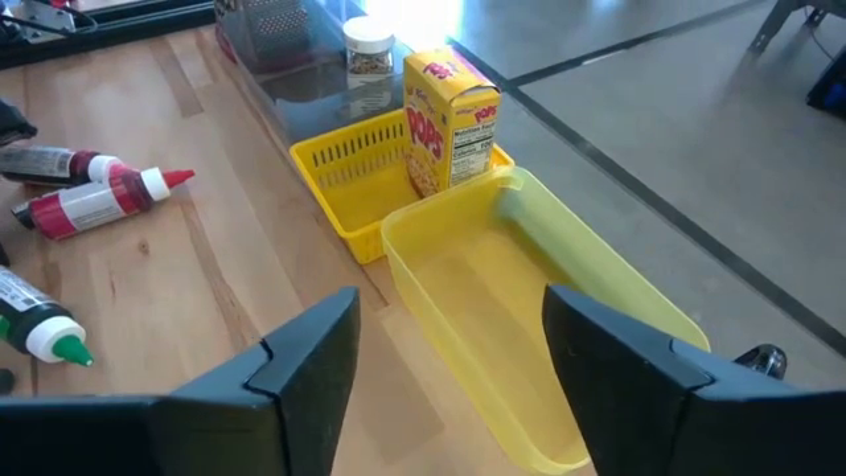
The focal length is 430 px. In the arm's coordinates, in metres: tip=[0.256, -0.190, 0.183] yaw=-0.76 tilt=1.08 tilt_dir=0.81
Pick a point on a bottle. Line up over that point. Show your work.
Bottle: at (66, 212)
Spot straight below the gripper: below the image
Offset right in the image ≈ -0.293 m
Offset up in the image ≈ 0.179 m
Image right, in the arm's axes = (cos(yaw), sin(yaw)) = (cos(-0.76), sin(-0.76)) = (0.725, -0.689)
Image up, in the arm's axes = (-sin(yaw), cos(yaw)) = (0.689, 0.725)
Move = offset right × image right + offset up × image up = -0.293 × (0.725, -0.689) + 0.179 × (0.689, 0.725) = (-0.089, 0.332) m
New position = tip + move = (0.256, -0.190) + (-0.089, 0.332) = (0.167, 0.142) m
Length of the move = √((-0.089)² + 0.332²) = 0.344 m
Lined up to begin with (within 0.02 m)? 0.344 ≥ 0.02, so no
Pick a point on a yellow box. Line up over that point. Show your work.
Yellow box: at (451, 97)
Spot straight below the gripper: below the image
Offset right in the image ≈ 0.011 m
Offset up in the image ≈ 0.196 m
Image right, in the arm's axes = (cos(yaw), sin(yaw)) = (cos(-0.76), sin(-0.76)) = (0.725, -0.689)
Image up, in the arm's axes = (-sin(yaw), cos(yaw)) = (0.689, 0.725)
Move = offset right × image right + offset up × image up = 0.011 × (0.725, -0.689) + 0.196 × (0.689, 0.725) = (0.143, 0.135) m
New position = tip + move = (0.256, -0.190) + (0.143, 0.135) = (0.399, -0.055) m
Length of the move = √(0.143² + 0.135²) = 0.197 m
Lined up to begin with (within 0.02 m)? 0.197 ≥ 0.02, so no
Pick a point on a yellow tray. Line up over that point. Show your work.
Yellow tray: at (489, 239)
Spot straight below the gripper: below the image
Offset right in the image ≈ 0.048 m
Offset up in the image ≈ 0.178 m
Image right, in the arm's axes = (cos(yaw), sin(yaw)) = (cos(-0.76), sin(-0.76)) = (0.725, -0.689)
Image up, in the arm's axes = (-sin(yaw), cos(yaw)) = (0.689, 0.725)
Move = offset right × image right + offset up × image up = 0.048 × (0.725, -0.689) + 0.178 × (0.689, 0.725) = (0.157, 0.096) m
New position = tip + move = (0.256, -0.190) + (0.157, 0.096) = (0.413, -0.094) m
Length of the move = √(0.157² + 0.096²) = 0.184 m
Lined up to begin with (within 0.02 m)? 0.184 ≥ 0.02, so no
